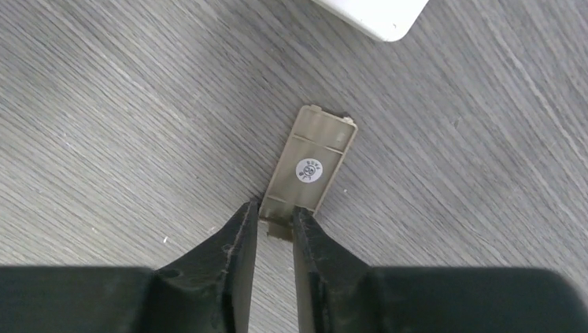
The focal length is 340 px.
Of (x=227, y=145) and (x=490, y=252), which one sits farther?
(x=490, y=252)

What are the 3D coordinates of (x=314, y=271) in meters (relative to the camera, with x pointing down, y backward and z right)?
(0.024, -0.077, 0.005)

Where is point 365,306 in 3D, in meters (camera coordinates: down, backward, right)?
(0.014, -0.035, 0.007)

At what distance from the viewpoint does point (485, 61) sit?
0.129m

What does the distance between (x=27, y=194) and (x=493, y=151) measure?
20.0 centimetres

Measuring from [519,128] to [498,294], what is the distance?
13.2cm

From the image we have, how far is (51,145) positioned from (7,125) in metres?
0.017

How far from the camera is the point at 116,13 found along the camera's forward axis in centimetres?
11.5

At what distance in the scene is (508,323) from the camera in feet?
0.104

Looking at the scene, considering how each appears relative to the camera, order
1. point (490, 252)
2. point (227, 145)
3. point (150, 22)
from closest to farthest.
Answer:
point (150, 22)
point (227, 145)
point (490, 252)

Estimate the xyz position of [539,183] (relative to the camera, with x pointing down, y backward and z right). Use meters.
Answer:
(0.008, -0.152, 0.108)

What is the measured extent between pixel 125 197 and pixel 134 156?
0.82 inches

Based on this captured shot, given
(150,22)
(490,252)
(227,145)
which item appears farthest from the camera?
(490,252)

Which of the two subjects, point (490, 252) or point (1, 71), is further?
point (490, 252)

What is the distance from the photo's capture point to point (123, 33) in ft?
0.387

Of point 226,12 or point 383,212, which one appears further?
point 383,212

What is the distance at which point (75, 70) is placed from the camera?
12.2cm

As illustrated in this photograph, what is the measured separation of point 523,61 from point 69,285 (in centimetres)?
15.4

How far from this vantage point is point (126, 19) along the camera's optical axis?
116 mm

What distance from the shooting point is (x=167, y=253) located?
159mm

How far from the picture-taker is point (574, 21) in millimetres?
125

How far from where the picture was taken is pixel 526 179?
0.495 feet

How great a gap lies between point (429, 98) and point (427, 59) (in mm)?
15
